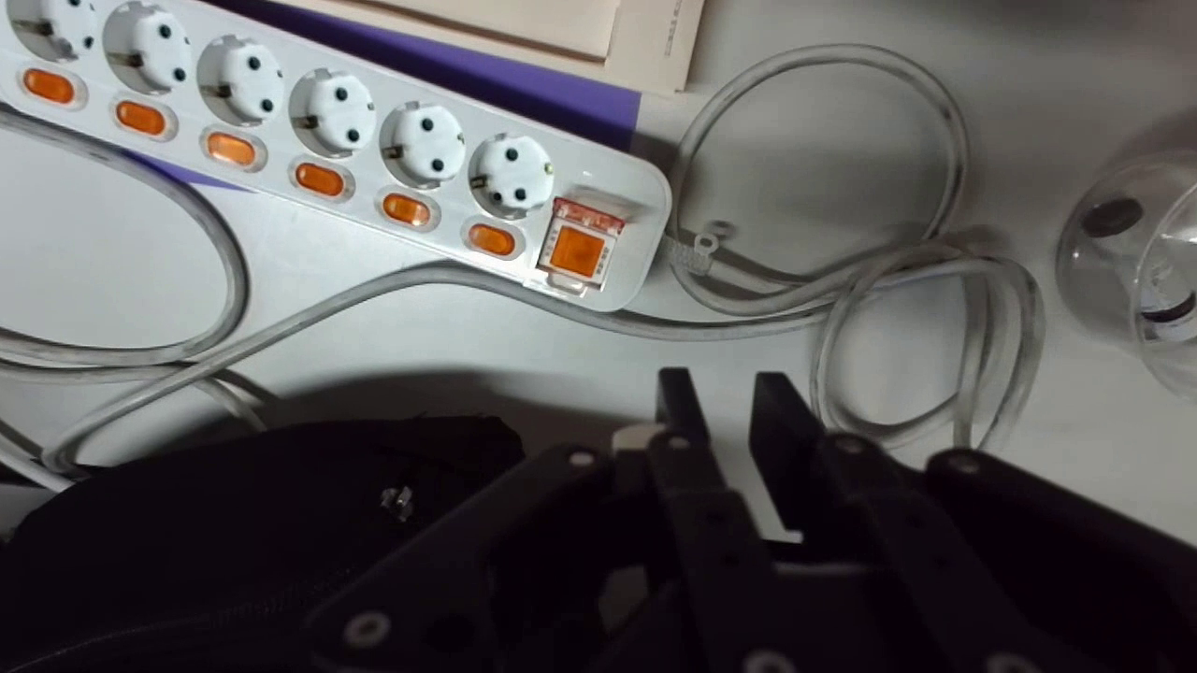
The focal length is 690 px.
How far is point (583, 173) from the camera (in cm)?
31.1
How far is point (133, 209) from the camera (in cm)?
35.7
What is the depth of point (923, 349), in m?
0.375
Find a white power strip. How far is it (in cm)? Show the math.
Position in the image: (172, 78)
Opposite edges: (304, 204), (354, 58)
Size in the image = √((354 − 304)² + (204 − 58)²) = 154 px
Actual size ≈ 7.0 cm
Distance = focal length × actual size / size in the image = 690 × 7.0 / 154 = 31.4 cm
